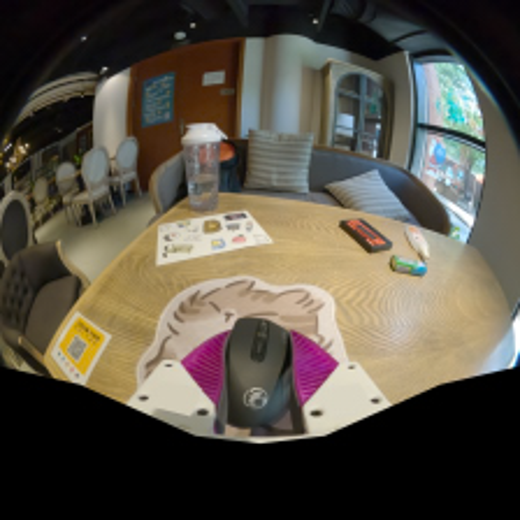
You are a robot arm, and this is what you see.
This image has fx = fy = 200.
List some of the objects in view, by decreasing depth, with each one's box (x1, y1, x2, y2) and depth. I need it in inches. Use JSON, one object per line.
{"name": "white chair", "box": [109, 137, 142, 207], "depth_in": 89.5}
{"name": "gray sofa", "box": [149, 139, 450, 234], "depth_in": 49.0}
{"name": "striped cushion", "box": [244, 130, 313, 193], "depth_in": 47.7}
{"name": "striped cushion", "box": [325, 169, 411, 221], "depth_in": 43.5}
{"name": "black and red box", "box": [339, 218, 392, 253], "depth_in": 16.8}
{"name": "sticker sheet", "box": [156, 211, 272, 265], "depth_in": 16.4}
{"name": "clear plastic water bottle", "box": [181, 123, 228, 211], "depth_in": 15.2}
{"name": "green battery", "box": [390, 255, 427, 276], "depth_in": 13.1}
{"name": "cartoon mouse pad", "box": [137, 276, 348, 388], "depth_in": 10.0}

